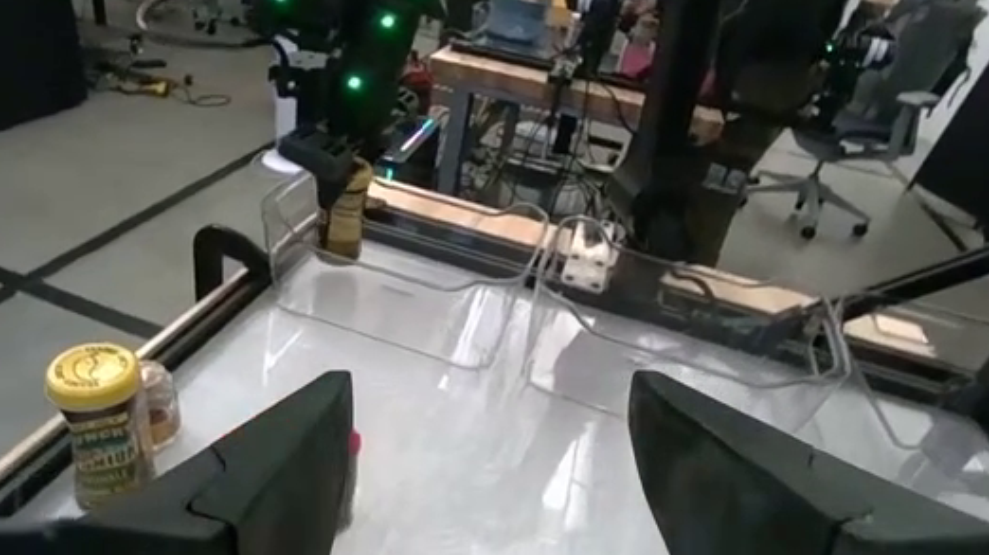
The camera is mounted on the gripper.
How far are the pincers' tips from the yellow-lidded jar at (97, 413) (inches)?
12.6

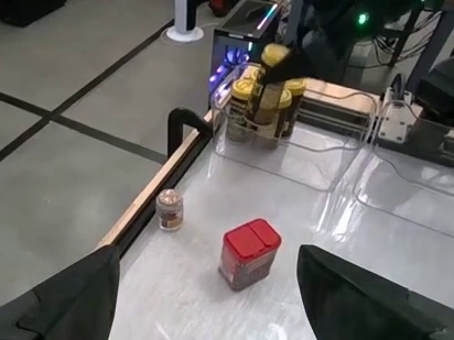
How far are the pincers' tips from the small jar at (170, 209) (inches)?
16.3

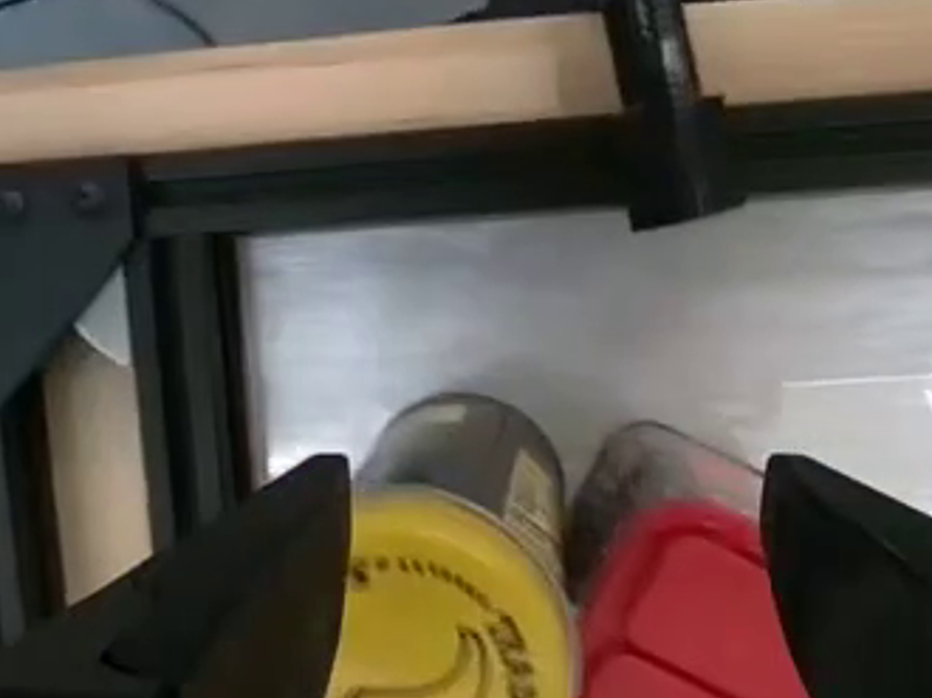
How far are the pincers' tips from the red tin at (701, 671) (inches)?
2.3

